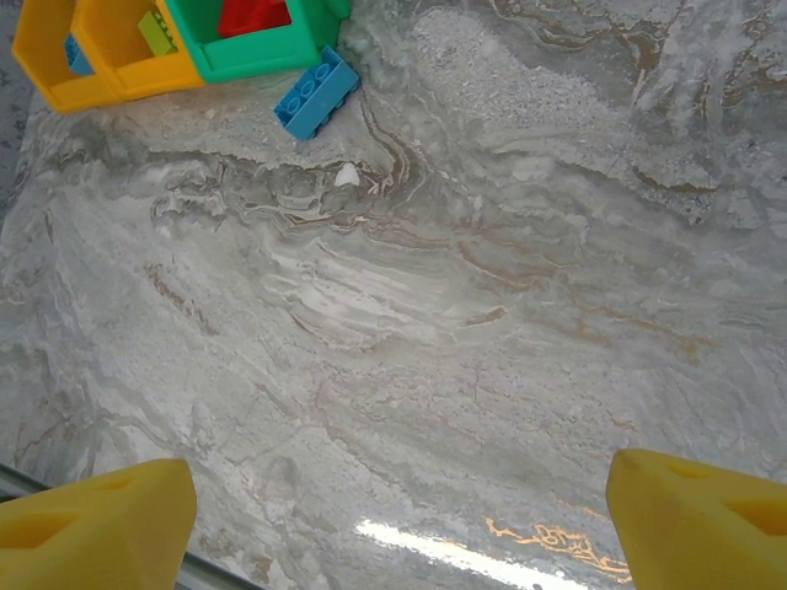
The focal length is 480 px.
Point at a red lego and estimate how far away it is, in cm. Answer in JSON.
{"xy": [244, 17], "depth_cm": 38.6}
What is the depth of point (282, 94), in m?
0.40
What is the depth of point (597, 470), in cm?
24.1
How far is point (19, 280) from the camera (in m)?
0.56
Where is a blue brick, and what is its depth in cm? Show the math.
Location: (321, 91)
Opposite edges: (286, 128), (345, 63)
Span in the image = sqrt((345 - 286)^2 + (128 - 63)^2) = 88 px
Actual span: about 6.1 cm
Distance from the camera = focal length * actual span / span in the image = 480 * 6.1 / 88 = 33.3 cm
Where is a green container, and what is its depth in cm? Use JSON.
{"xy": [293, 46], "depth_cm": 34.3}
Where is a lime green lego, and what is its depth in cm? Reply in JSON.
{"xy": [154, 30], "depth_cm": 43.9}
